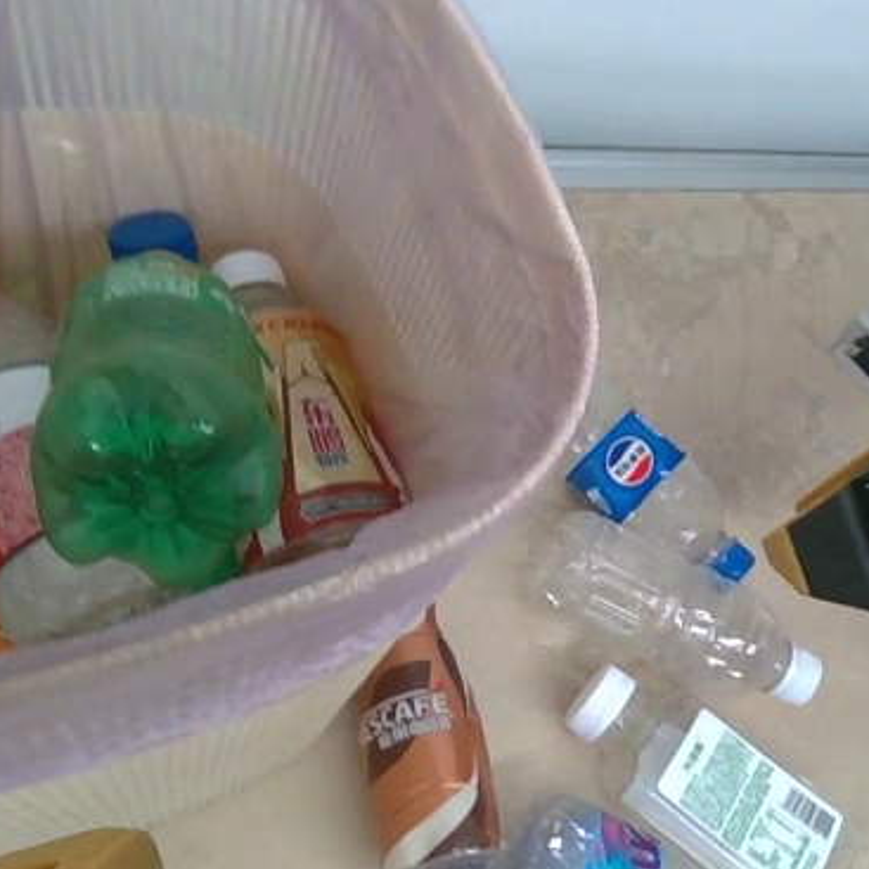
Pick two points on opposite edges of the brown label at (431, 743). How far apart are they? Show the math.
Actual span ≈ 5.2 cm
Edges: (368, 756), (482, 734)
Span in the image = √((482 − 368)² + (756 − 734)²) = 116 px
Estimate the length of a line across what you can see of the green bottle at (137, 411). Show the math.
Actual span ≈ 5.5 cm
Edges: (52, 390), (279, 448)
Span in the image = √((279 − 52)² + (448 − 390)²) = 234 px
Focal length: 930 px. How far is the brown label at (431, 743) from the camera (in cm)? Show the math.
Depth = focal length × actual span ÷ span in the image = 930 × 5.2 ÷ 116 = 41.7 cm
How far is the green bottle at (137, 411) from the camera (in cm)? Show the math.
Depth = focal length × actual span ÷ span in the image = 930 × 5.5 ÷ 234 = 21.9 cm
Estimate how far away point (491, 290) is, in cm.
25.6
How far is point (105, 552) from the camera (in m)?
0.230
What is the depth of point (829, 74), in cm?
77.4
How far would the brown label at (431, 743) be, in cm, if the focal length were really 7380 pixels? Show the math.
Depth = focal length × actual span ÷ span in the image = 7380 × 5.2 ÷ 116 = 330.8 cm
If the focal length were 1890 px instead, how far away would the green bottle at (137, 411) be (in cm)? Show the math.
Depth = focal length × actual span ÷ span in the image = 1890 × 5.5 ÷ 234 = 44.4 cm
